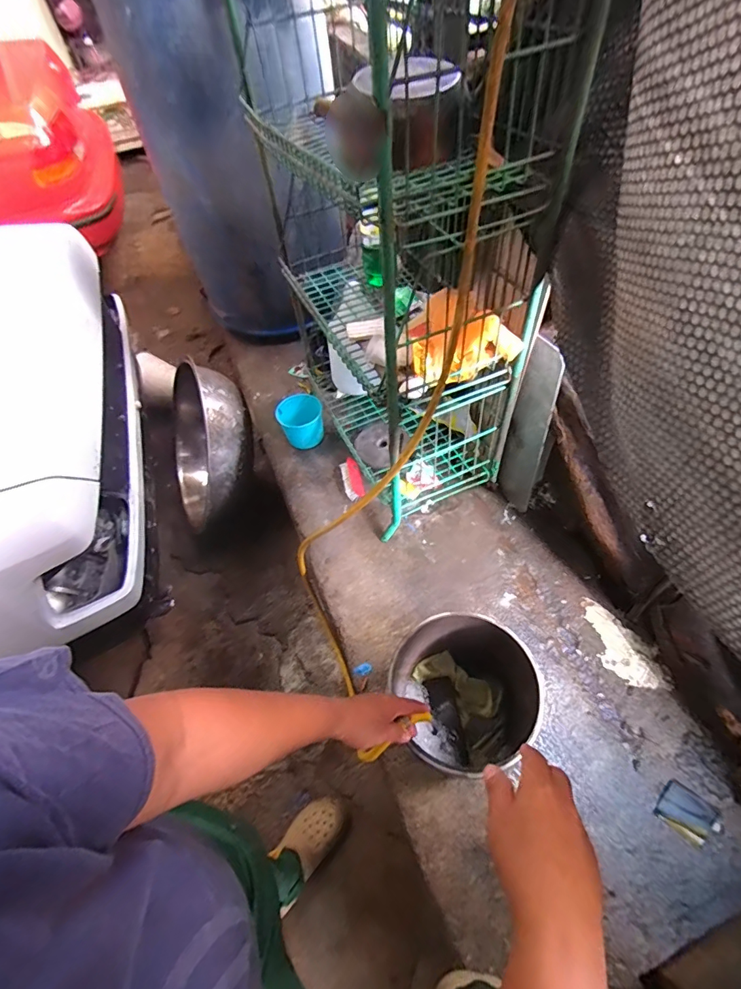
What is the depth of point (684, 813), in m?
0.734
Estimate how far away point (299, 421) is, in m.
1.248
